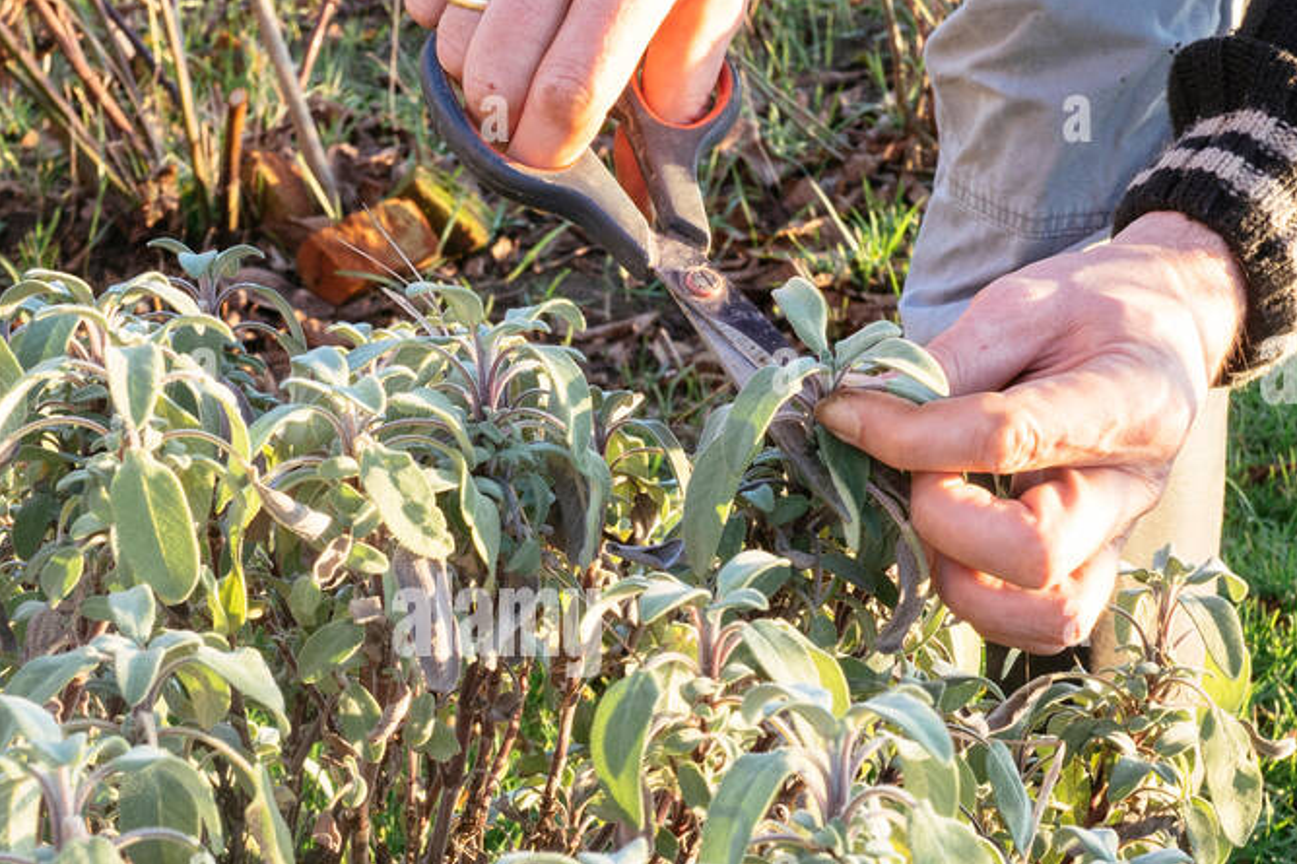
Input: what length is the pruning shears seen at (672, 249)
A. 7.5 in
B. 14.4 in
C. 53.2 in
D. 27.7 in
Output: A.
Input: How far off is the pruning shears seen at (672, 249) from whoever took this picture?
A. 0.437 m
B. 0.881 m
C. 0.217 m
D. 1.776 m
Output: B.
